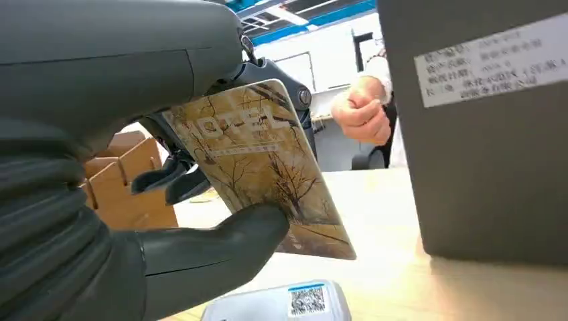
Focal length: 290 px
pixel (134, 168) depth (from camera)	23 centimeters
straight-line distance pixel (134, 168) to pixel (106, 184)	3 centimeters
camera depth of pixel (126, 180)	22 centimeters
